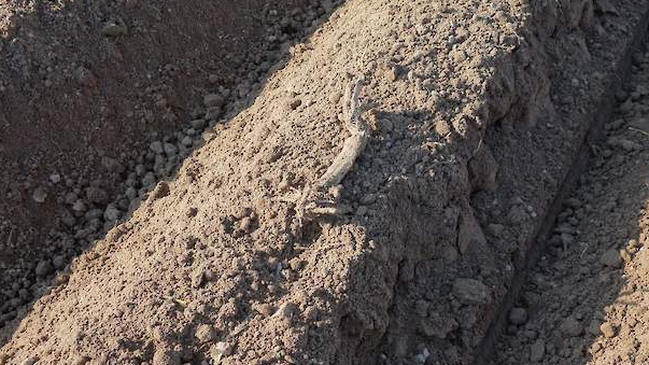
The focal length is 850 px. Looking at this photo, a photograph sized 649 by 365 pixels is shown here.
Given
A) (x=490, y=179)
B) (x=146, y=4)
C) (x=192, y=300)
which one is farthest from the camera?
(x=146, y=4)

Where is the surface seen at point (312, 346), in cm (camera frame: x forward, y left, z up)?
(352, 5, -67)

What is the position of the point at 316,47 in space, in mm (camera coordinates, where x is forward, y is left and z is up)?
(5069, 45, 809)

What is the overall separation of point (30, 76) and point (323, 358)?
242cm

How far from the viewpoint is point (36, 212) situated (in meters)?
4.62

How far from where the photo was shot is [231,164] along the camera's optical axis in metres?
4.29

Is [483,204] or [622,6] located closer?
[483,204]

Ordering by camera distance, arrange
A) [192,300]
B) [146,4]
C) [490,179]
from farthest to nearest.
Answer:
[146,4] → [490,179] → [192,300]

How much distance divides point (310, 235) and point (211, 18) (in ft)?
6.85

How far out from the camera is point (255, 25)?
547 centimetres

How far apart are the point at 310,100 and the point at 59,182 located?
1.48 m

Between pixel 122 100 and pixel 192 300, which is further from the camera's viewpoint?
pixel 122 100

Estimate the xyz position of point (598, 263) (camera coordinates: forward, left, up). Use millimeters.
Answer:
(4282, -1389, -408)

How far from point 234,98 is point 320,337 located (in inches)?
79.9

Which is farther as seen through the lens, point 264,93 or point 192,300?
point 264,93

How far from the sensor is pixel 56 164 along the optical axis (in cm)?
474

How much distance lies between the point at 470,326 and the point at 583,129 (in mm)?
1502

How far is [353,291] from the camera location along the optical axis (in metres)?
3.66

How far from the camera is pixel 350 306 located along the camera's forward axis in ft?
11.9

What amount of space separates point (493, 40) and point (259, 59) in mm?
1548

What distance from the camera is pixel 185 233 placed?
12.9 feet

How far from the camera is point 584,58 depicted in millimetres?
5026

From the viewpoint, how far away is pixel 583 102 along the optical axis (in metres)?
4.87
